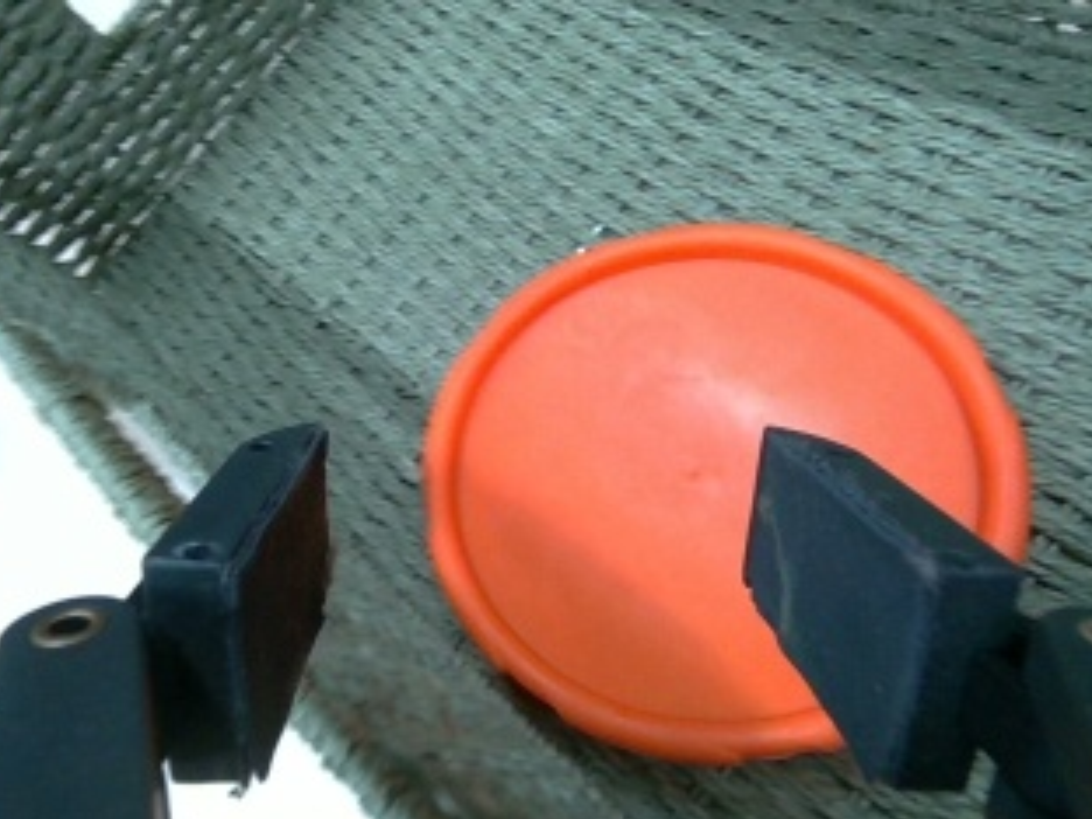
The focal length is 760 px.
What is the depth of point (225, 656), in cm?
6.9
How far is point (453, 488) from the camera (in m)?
0.219
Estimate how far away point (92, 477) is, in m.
0.155
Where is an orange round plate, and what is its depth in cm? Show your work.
Position in the image: (701, 488)
Edge pixels: (519, 682), (911, 282)
Size in pixels = √((911 - 519)² + (682 - 282)²) = 560 px
True size ≈ 14.4 cm
Distance = focal length × true size / size in pixels = 760 × 14.4 / 560 = 19.5 cm
